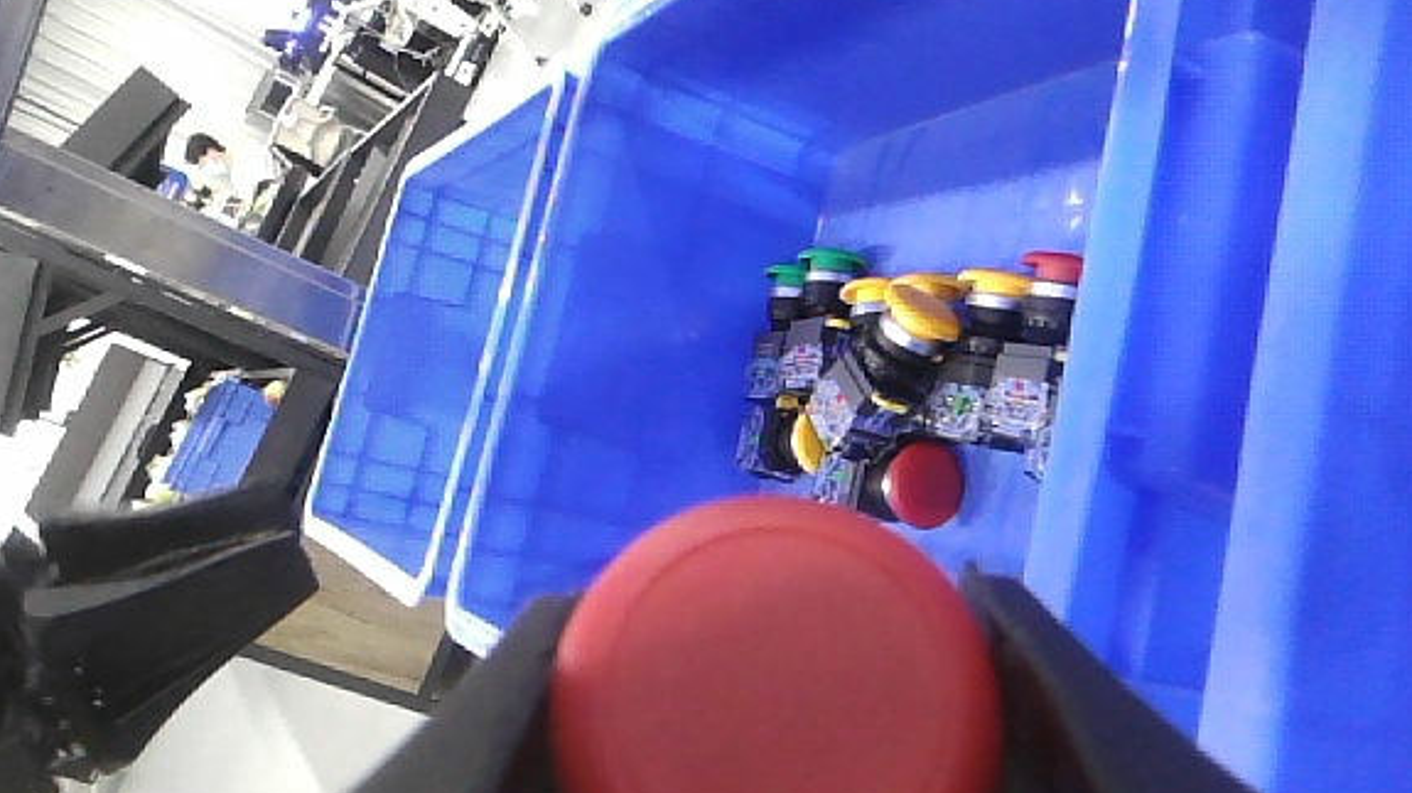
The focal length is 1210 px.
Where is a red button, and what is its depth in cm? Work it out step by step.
Pixel: (777, 693)
Edges: (553, 727), (1000, 727)
Apparent size = 1000 - 553 = 447 px
Actual size ≈ 3.5 cm
Distance = focal length * actual size / apparent size = 1210 * 3.5 / 447 = 9.5 cm
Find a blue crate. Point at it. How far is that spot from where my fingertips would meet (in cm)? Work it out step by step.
Where the fingertips would meet: at (782, 679), depth ≈ 11.7 cm
Blue crate: at (391, 492), depth ≈ 101.0 cm
Forward = object depth - fingertip depth = 101.0 - 11.7 = 89.3 cm
Right of the fingertips ≈ -30.2 cm
Down from the fingertips ≈ 8.9 cm
Distance = sqrt(forward^2 + right^2 + down^2) = sqrt(89.3^2 + (-30.2)^2 + 8.9^2) = 94.7 cm
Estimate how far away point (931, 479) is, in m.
0.538
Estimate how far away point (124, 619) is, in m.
0.326
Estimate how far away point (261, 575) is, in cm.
34.8
